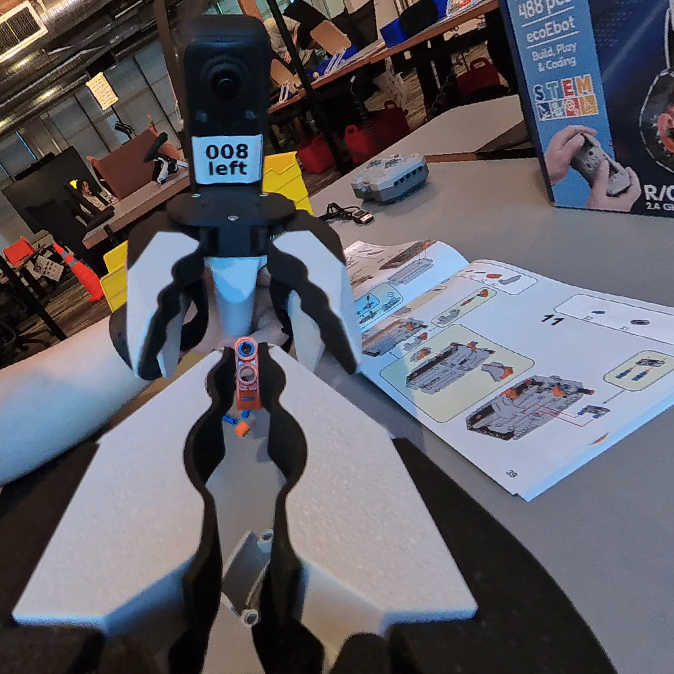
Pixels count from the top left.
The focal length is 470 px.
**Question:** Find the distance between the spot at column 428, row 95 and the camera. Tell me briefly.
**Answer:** Its depth is about 131.4 inches.

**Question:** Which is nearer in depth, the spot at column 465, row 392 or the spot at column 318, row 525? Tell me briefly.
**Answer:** The spot at column 318, row 525 is nearer.

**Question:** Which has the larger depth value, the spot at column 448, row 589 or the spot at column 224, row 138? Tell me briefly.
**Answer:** Farther: the spot at column 224, row 138

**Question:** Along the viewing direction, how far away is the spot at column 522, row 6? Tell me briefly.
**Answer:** Roughly 13.2 inches from the viewpoint.

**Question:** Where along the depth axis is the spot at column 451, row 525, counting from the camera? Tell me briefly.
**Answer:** About 3.1 inches.

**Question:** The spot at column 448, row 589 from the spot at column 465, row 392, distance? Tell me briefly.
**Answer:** Approximately 8.1 inches.

